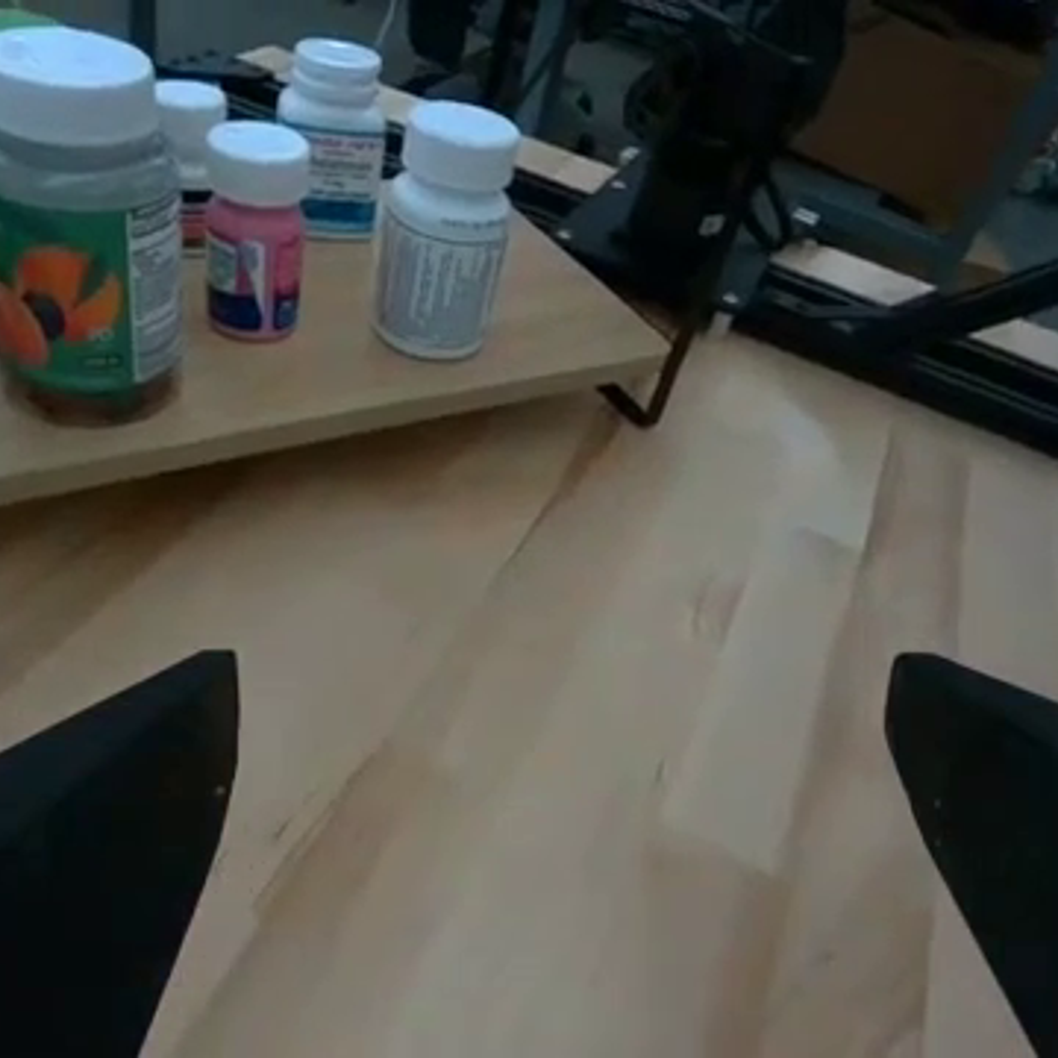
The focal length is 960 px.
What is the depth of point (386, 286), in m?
0.397
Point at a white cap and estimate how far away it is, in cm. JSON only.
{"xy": [66, 83], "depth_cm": 25.9}
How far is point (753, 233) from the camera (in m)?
0.632
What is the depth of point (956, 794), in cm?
9.4
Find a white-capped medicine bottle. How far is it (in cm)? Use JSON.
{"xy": [445, 195], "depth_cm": 36.8}
